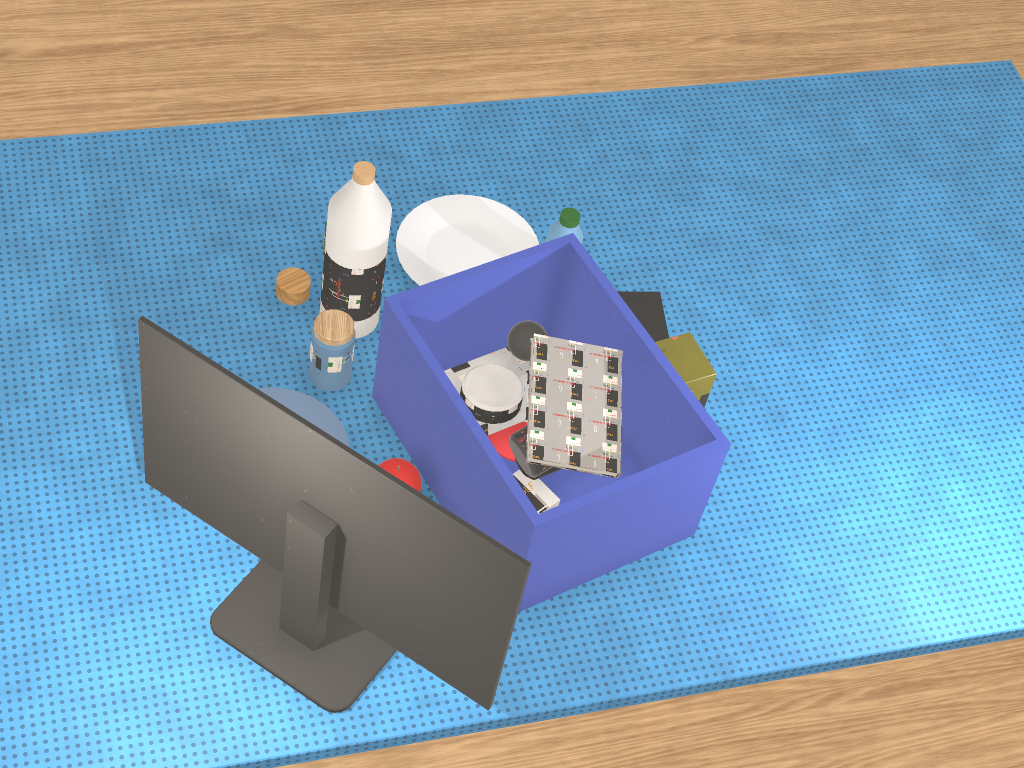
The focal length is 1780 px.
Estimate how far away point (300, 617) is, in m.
2.25
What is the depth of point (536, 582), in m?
2.33
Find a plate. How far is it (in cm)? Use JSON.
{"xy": [459, 236], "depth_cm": 276.6}
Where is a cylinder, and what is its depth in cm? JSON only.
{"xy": [293, 286], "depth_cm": 262.7}
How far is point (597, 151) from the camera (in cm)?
292.8
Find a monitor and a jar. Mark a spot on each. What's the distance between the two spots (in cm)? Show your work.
Monitor: pixel (324, 540), depth: about 207.9 cm
Jar: pixel (332, 350), depth: about 247.4 cm
Offset in the image plane: about 23.1 cm
Depth offset = 247.4 - 207.9 = 39.5 cm
Straight-line distance = sqrt(offset in the image plane^2 + depth offset^2) = sqrt(23.1^2 + 39.5^2) = 45.8 cm
